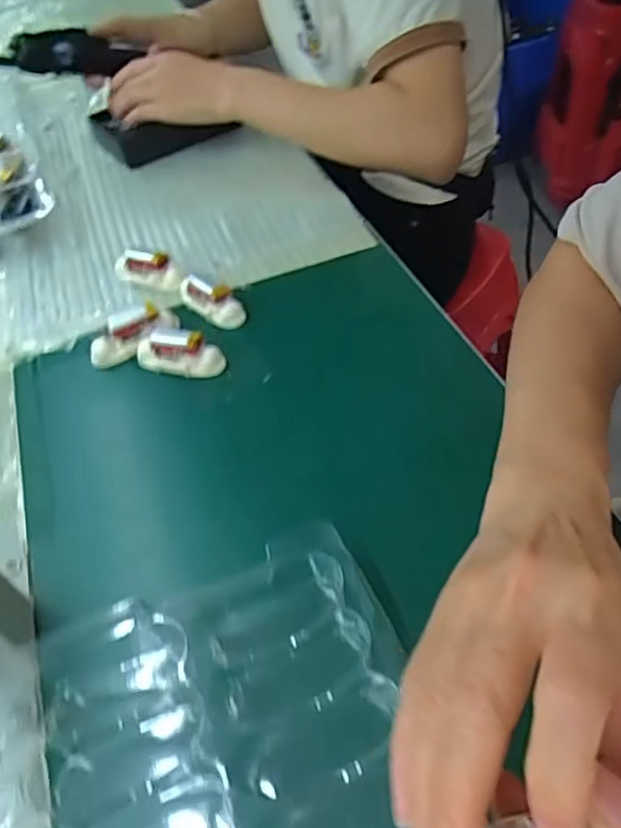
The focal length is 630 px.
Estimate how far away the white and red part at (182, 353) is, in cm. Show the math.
Edge pixels: (136, 349), (227, 364)
Real size: about 6.3 cm
Size in pixels = sqrt((227 - 136)^2 + (364 - 349)^2) = 92 px
Distance = focal length * real size / size in pixels = 630 * 6.3 / 92 = 43.1 cm
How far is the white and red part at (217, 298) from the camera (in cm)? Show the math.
Edge pixels: (182, 279), (244, 323)
Real size: about 5.7 cm
Size in pixels = sqrt((244 - 182)^2 + (323 - 279)^2) = 76 px
Distance = focal length * real size / size in pixels = 630 * 5.7 / 76 = 47.2 cm
